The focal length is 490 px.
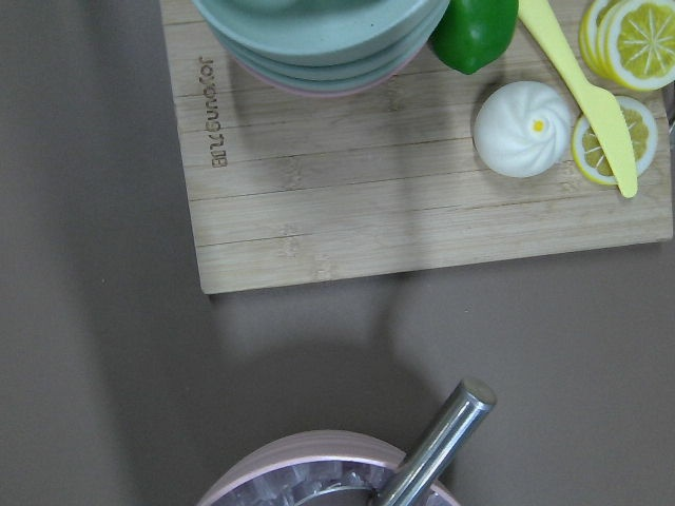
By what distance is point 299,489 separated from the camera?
0.28 m

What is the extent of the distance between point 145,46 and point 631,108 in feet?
1.08

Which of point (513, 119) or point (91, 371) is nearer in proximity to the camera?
point (513, 119)

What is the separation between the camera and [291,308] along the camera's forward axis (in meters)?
0.35

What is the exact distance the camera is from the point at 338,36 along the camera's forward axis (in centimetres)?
25.7

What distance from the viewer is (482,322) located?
0.36 m

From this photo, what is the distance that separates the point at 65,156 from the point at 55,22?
89 mm

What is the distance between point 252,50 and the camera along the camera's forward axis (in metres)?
0.21

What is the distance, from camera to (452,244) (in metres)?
0.34

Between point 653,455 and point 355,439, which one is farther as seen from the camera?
point 653,455

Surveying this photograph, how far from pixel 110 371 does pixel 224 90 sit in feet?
0.70

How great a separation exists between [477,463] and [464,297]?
5.03 inches

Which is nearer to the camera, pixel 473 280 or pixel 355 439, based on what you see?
pixel 355 439

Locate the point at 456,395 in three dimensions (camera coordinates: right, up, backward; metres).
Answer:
(0.056, -0.070, -0.235)

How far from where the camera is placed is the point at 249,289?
34.7cm

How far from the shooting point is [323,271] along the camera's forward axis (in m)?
0.33

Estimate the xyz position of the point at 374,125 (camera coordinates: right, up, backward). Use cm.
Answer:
(2.4, 8.3, -32.4)

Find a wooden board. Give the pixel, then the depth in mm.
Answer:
(422, 201), 331 mm
